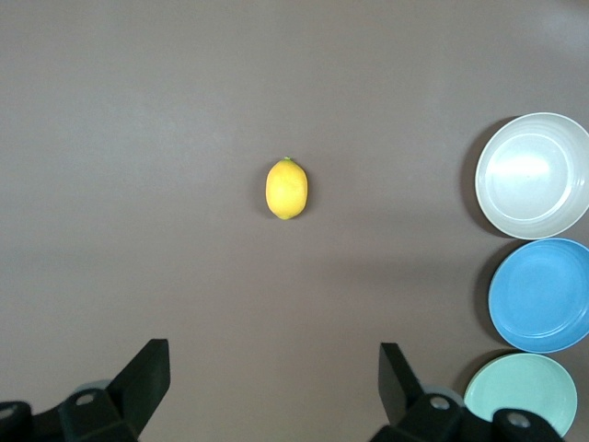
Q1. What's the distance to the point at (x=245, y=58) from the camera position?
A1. Roughly 54.1 centimetres.

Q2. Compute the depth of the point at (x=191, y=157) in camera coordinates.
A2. Roughly 55.9 centimetres.

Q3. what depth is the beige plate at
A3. Roughly 56.7 centimetres.

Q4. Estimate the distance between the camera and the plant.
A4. I don't see a plant.

